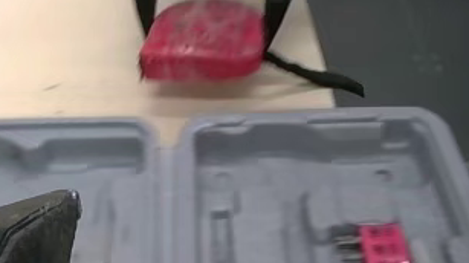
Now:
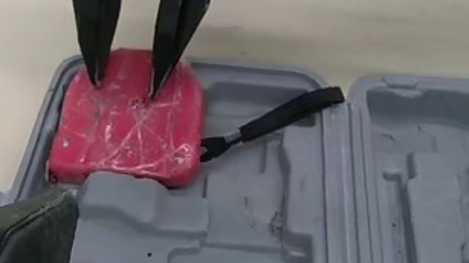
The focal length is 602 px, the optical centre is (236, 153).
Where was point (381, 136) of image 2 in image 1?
[212, 175]
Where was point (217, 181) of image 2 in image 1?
hidden
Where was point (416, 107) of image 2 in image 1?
[246, 143]
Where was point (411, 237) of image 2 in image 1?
out of view
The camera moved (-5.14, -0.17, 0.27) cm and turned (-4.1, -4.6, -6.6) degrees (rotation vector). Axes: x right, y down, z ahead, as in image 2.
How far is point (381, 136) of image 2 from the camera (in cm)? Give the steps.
In image 1: (212, 175)
Lens distortion: small
Without the rotation = (212, 175) rotated by (4.1, 4.6, 6.6) degrees = (260, 132)
Disparity in x = 260 − 381 = -121 px
Pixels from centre = 260 − 236 = 24 px
Depth = (focal length × move right − pixels from centre × move ahead) / disparity = (602 × (-5.14) − 24 × 0.27) / (-121) = (-3094.28 − 6.48) / (-121) = -3100.76 / (-121) = 25.6 cm
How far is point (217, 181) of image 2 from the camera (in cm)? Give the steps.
In image 1: hidden, so can't triangulate
Depth by eye ≈ 24.7 cm
